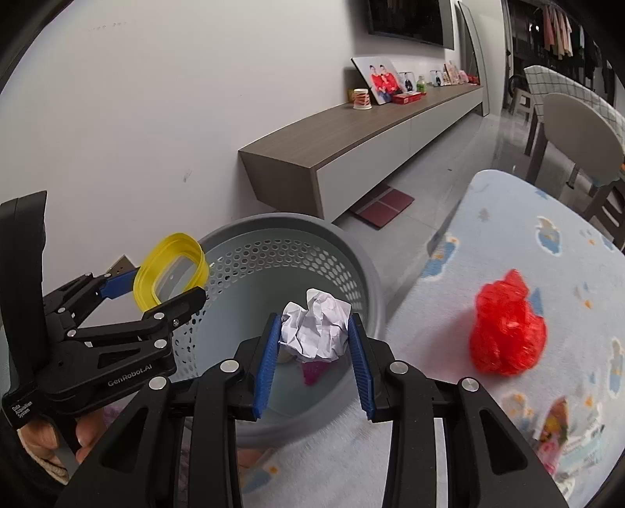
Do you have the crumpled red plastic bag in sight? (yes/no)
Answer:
Yes.
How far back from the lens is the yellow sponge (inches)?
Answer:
Not in this picture.
